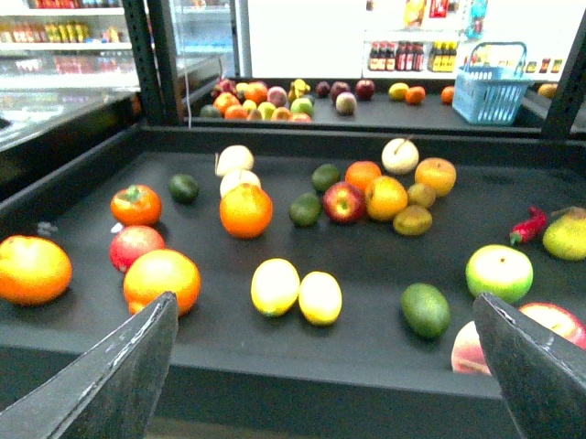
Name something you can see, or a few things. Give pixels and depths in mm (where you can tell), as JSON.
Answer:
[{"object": "lemon", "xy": [320, 296], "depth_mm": 478}, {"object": "dark green fruit", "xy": [426, 309], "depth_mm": 458}, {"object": "blue basket", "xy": [489, 87]}, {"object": "shelf", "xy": [366, 361]}, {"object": "large orange fruit", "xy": [161, 278], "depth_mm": 459}]

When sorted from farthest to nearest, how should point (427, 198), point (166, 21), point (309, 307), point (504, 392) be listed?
point (166, 21) > point (427, 198) > point (309, 307) > point (504, 392)

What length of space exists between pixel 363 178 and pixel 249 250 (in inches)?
11.89

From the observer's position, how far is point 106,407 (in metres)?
0.07

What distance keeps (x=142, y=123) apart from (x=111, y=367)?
125.4 centimetres

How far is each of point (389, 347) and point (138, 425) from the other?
0.42 metres

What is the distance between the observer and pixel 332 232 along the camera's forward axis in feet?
2.27

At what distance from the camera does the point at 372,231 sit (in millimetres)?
691

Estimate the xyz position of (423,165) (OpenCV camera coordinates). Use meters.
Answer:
(0.300, -0.134, 0.840)

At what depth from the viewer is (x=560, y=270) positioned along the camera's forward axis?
0.58 metres

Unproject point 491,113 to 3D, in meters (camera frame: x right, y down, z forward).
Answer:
(0.713, -0.397, 1.303)

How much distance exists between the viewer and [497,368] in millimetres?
89

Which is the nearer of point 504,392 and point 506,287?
point 504,392

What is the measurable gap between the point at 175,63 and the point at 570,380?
4.201ft

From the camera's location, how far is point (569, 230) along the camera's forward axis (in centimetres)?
60.2

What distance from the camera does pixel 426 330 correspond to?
45.4 cm

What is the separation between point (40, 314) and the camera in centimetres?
50.5

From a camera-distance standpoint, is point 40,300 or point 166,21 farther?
point 166,21
